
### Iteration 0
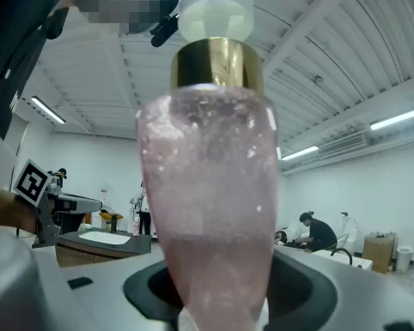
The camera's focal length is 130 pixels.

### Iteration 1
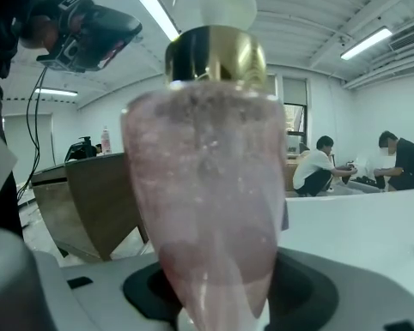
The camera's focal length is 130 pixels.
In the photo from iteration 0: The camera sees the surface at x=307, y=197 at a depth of eleven feet.
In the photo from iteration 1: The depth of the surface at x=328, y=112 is eight feet.
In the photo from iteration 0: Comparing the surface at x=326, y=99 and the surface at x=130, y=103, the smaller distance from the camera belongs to the surface at x=326, y=99.
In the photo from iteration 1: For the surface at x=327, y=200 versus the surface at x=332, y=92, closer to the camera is the surface at x=327, y=200.
